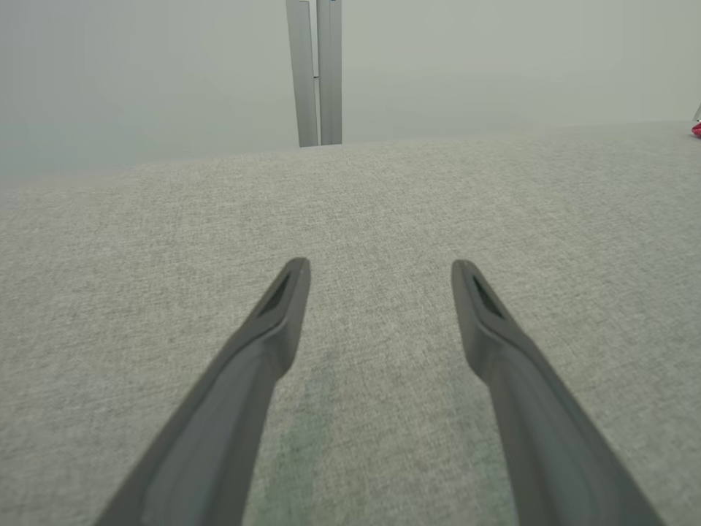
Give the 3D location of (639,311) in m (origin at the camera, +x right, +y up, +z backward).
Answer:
(0.125, -0.021, -0.146)

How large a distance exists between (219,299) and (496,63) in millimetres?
694

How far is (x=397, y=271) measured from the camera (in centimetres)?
16.6

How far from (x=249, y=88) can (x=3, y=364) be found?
521 mm

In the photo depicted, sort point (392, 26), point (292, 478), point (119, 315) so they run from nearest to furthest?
point (292, 478)
point (119, 315)
point (392, 26)

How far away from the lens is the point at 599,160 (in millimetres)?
278

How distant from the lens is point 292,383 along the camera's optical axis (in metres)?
0.123

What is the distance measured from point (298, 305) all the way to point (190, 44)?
1.815 feet

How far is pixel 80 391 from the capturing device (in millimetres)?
122

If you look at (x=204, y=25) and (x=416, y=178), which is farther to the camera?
(x=204, y=25)

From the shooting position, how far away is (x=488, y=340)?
7.9cm

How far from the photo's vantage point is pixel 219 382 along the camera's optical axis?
68mm

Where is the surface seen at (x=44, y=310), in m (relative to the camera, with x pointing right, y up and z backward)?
(-0.127, -0.020, -0.150)

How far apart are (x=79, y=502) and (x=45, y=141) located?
24.02 inches

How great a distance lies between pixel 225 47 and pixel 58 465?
0.556m

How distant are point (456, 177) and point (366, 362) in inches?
6.60

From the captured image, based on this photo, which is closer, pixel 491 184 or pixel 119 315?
pixel 119 315

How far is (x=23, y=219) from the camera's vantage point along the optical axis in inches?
8.18

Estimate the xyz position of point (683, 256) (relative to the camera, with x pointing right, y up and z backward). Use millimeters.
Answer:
(177, 3, -175)

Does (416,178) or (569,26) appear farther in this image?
(569,26)

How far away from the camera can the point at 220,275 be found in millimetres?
164

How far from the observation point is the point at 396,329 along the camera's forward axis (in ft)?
0.459

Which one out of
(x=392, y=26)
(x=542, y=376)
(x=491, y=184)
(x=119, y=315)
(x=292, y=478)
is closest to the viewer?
(x=542, y=376)
